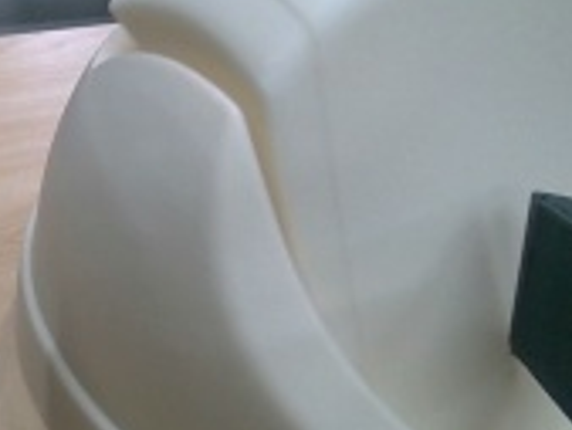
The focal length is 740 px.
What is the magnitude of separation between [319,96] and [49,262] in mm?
42

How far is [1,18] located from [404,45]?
1732 mm

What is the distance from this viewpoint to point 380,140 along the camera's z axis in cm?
10.4

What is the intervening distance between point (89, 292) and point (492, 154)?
60mm

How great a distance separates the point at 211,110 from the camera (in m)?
0.092

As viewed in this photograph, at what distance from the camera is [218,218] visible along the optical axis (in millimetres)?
89

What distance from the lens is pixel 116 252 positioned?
0.097m

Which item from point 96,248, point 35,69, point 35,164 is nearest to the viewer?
point 96,248

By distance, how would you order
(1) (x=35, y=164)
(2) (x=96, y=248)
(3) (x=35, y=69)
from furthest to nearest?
(3) (x=35, y=69), (1) (x=35, y=164), (2) (x=96, y=248)

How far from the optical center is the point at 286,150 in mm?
95

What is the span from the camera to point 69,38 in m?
0.466

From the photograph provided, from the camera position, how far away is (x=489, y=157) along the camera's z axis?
0.104 meters

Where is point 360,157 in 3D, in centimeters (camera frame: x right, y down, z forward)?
(1.0, -0.8, 10.2)

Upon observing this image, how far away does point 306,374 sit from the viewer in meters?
0.089

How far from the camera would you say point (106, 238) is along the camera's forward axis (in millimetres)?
98

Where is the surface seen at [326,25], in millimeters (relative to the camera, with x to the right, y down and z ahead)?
(5, -25, 97)

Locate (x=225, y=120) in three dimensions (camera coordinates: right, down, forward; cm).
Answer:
(-0.8, -1.2, 9.2)

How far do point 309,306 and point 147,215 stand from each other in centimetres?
2.3

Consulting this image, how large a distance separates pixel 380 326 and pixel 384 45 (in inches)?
1.48

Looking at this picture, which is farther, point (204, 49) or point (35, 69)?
point (35, 69)
